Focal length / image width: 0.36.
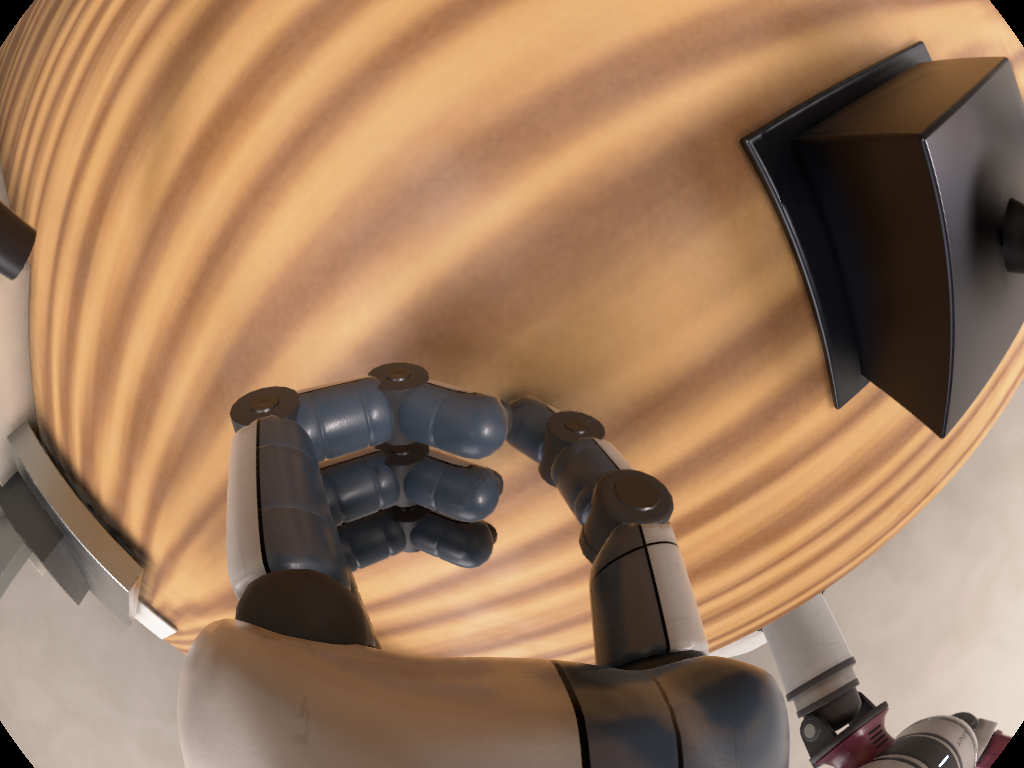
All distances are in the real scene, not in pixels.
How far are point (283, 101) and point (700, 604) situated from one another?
14.86 inches

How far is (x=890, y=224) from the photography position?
6.3 centimetres

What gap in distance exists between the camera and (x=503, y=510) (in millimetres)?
170

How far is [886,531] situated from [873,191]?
0.349 m

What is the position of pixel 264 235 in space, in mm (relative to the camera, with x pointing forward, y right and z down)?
(112, -95, -57)

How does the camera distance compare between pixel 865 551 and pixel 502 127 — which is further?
pixel 865 551

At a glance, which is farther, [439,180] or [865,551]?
[865,551]

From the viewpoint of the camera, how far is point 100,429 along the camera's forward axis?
0.547 ft

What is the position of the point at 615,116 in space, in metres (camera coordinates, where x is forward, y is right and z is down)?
(0.094, 0.033, -0.086)

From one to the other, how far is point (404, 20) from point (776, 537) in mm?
327

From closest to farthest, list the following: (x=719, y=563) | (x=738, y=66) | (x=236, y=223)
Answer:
(x=738, y=66)
(x=236, y=223)
(x=719, y=563)

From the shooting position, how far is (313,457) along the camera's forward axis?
6.5 centimetres

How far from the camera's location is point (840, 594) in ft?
3.734

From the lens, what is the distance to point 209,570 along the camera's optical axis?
0.237 meters

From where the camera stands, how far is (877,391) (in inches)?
5.34

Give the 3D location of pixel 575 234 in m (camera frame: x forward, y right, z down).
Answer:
(0.113, 0.021, -0.049)

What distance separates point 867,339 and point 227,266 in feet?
0.910

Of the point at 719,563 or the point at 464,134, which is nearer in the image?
the point at 464,134

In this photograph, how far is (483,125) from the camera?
3.82 inches

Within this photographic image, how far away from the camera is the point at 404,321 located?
128 millimetres

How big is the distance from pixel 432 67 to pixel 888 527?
0.466m

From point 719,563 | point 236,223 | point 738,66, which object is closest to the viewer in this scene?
point 738,66

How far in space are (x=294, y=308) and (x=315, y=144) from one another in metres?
0.063
